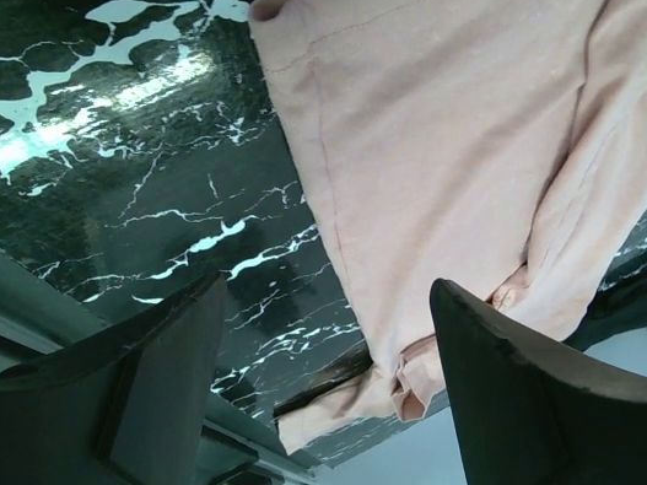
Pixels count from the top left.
Operator: Please estimate the fingertips' distance from the cloth at [492, 91]. Tell me briefly.
Robot: Roughly 5.3 in.
Operator: Left or right of the claw is the sleeve at [585, 231]? Tell me briefly.
Robot: My answer: right.
Operator: In gripper-forward terms, how far away is the sleeve at [585, 231] from the tips? Tell me briefly.
Robot: Approximately 6.8 in.
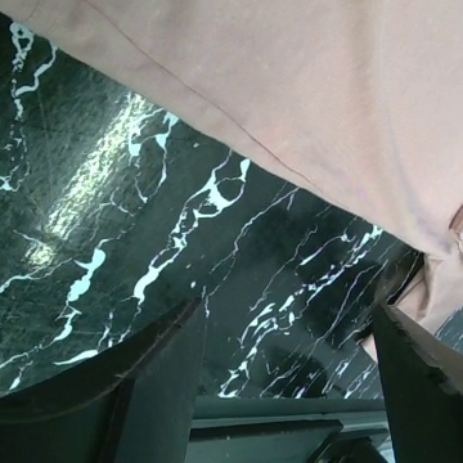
Operator: Please estimate the fingertips' distance from the cloth at [364, 62]. Tell me briefly.
Robot: Roughly 6.2 in.
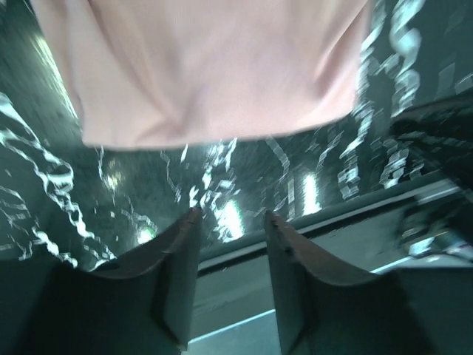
Operator: Please estimate the fingertips' distance from the pink cloth at [160, 73]. Tell me briefly.
Robot: Roughly 4.4 in.
